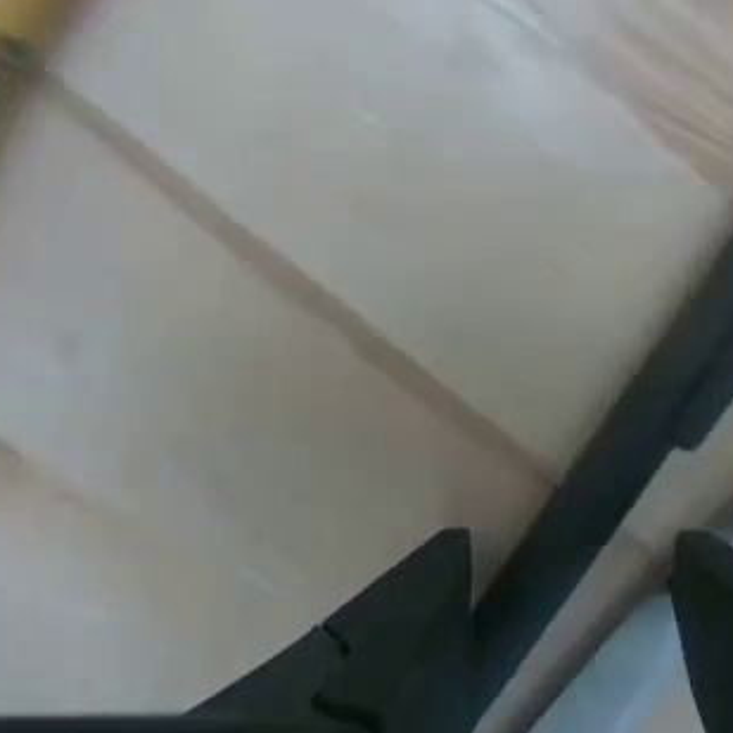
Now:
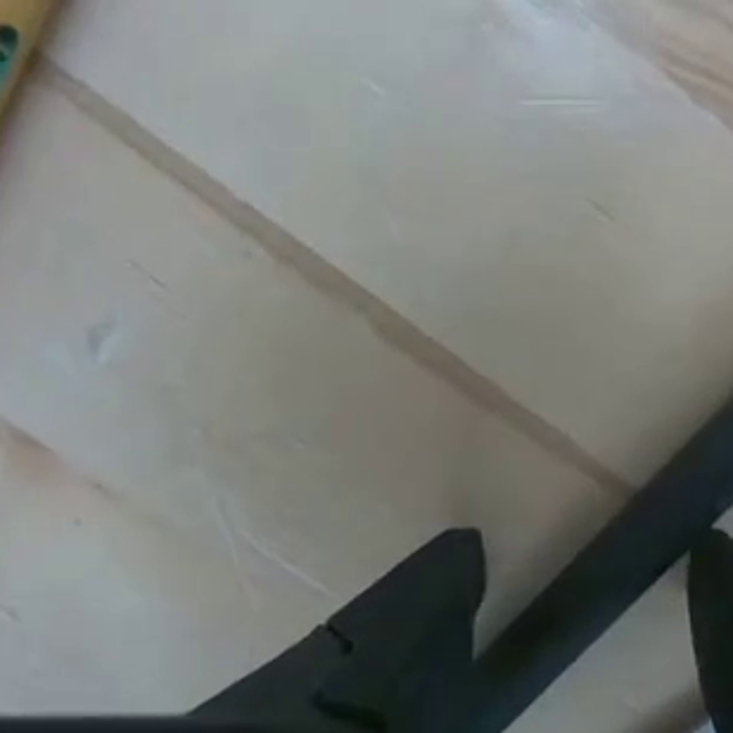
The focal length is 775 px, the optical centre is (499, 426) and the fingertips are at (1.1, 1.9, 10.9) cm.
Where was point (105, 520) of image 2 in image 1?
[73, 528]
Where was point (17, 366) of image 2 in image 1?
out of view
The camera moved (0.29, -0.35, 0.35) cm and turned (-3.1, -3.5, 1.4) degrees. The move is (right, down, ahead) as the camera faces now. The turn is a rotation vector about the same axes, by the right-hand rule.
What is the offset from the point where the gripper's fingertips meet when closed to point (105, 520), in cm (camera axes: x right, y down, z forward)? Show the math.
Same point in image 1: (73, 528)
Lens distortion: small
Without the rotation = (73, 528) rotated by (3.1, 3.5, -1.4) degrees = (137, 493)
Shift in x = 137 − 105 = 32 px
Pixels from centre = 137 − 499 = -362 px
Depth = (focal length × move right − pixels from centre × move ahead) ÷ shift = (775 × 0.29 − (-362) × 0.35) ÷ 32 = (224.75 − (-126.7)) ÷ 32 = 351.45 ÷ 32 = 11.0 cm
Right of the camera = (x − centre x) × depth ÷ focal length = (105 − 499) × 11.0 ÷ 775 = -5.6 cm
Down from the camera = (y − centre y) × depth ÷ focal length = (520 − 426) × 11.0 ÷ 775 = 1.3 cm
Offset = (right, down, depth) − fingertips = (-5.6, 1.3, 11.0) − (1.1, 1.9, 10.9) = (-6.7, -0.6, 0.1) cm
If I closed now, would that point be between the fingertips? no
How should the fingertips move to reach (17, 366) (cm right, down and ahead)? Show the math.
Same point in image 1: out of view, so can't triangulate
Depth by eye ≈ 10.5 cm
Right of the camera = (x − centre x) × depth ÷ focal length = (17 − 499) × 10.5 ÷ 775 = -6.5 cm
Down from the camera = (y − centre y) × depth ÷ focal length = (366 − 426) × 10.5 ÷ 775 = -0.8 cm
Offset = (right, down, depth) − fingertips = (-6.5, -0.8, 10.5) − (1.1, 1.9, 10.9) = (-7.6, -2.7, -0.4) cm
If I closed now, would that point be between the fingertips? no
